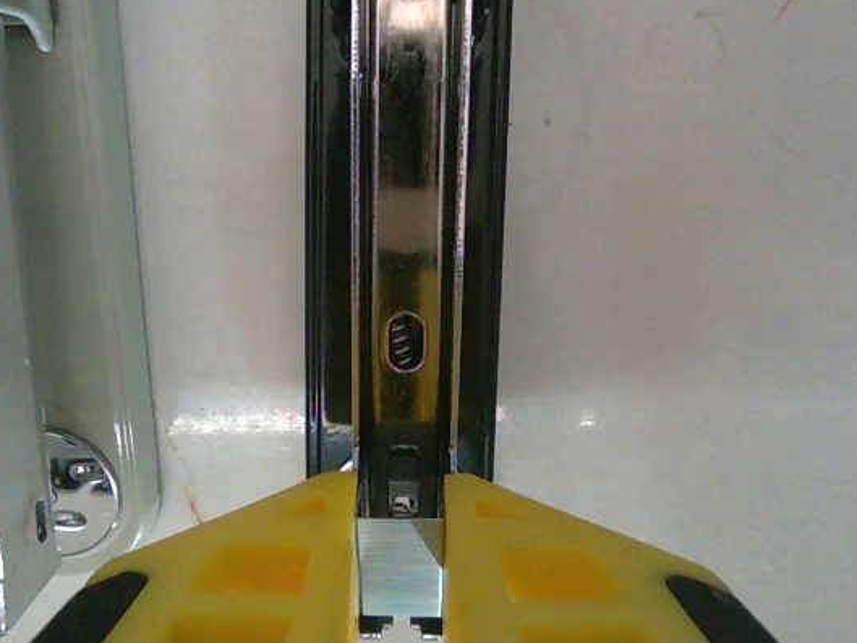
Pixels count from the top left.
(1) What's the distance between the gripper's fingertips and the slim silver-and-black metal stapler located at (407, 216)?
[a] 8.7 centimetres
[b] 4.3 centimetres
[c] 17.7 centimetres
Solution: [b]
